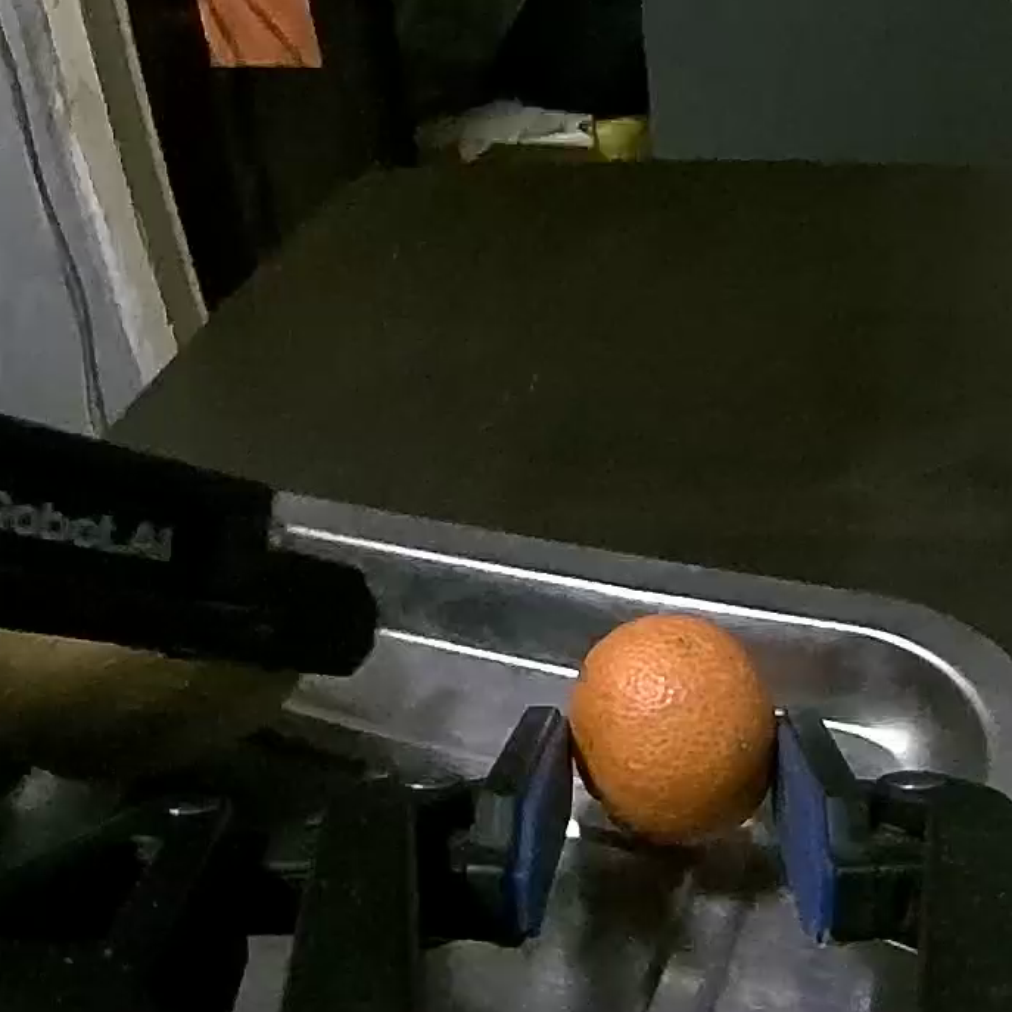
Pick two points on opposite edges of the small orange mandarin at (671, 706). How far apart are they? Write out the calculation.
True span ≈ 3.1 cm
Opposite edges: (671, 615), (671, 847)
Apparent span = 847 - 615 = 232 px
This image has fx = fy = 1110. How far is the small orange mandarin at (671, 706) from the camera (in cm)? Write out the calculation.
Distance from the camera = focal length × true span / apparent span = 1110 × 3.1 / 232 = 14.8 cm
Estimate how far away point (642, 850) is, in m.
0.17
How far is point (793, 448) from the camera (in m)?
0.26
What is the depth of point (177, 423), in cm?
29.7
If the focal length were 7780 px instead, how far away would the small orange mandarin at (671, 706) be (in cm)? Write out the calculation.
Distance from the camera = focal length × true span / apparent span = 7780 × 3.1 / 232 = 104.0 cm
